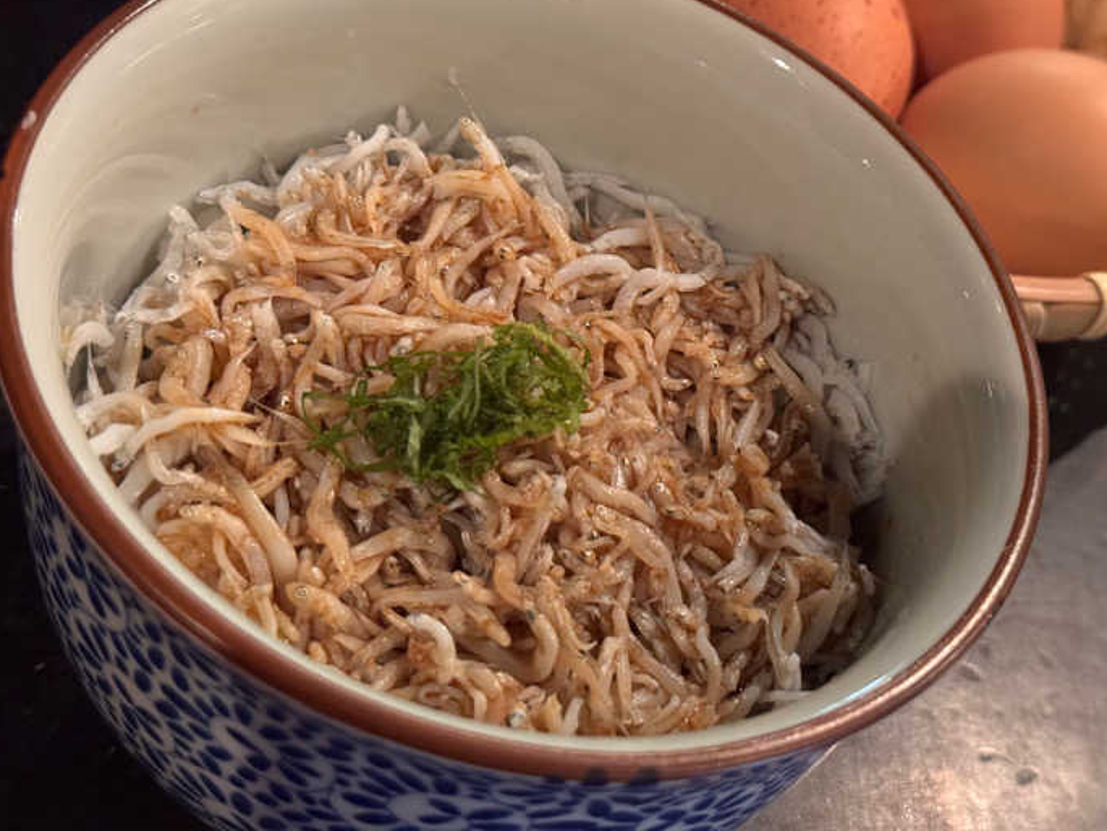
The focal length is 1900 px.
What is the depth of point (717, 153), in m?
0.278
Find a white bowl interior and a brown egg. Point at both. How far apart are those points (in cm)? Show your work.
White bowl interior: at (588, 114), depth: about 28.0 cm
Brown egg: at (1051, 156), depth: about 31.9 cm
Gap across the image: about 7.7 cm
Depth gap = 31.9 - 28.0 = 3.9 cm
Total distance = sqrt(gap across the image^2 + depth gap^2) = sqrt(7.7^2 + 3.9^2) = 8.6 cm
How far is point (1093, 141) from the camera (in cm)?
32.2
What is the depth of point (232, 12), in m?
0.253
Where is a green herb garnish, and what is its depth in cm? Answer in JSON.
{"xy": [458, 407], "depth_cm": 24.0}
